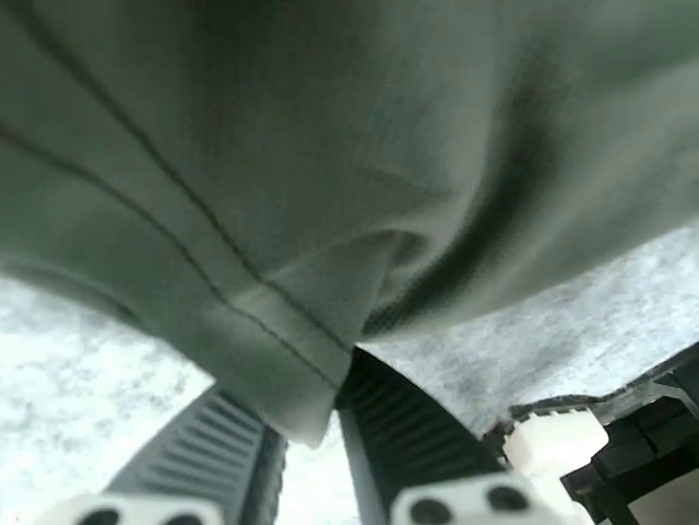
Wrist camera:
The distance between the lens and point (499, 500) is 2.9 inches.
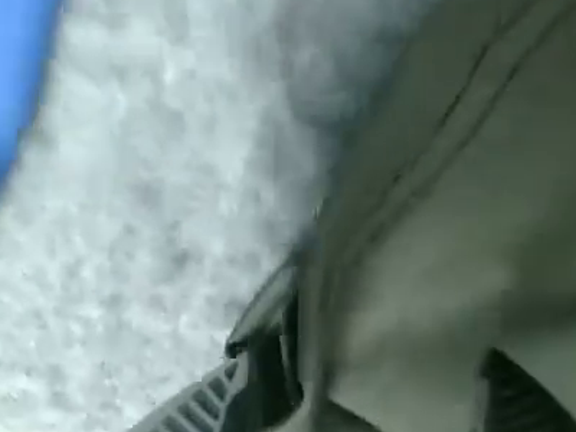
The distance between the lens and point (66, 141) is 4.7 inches.
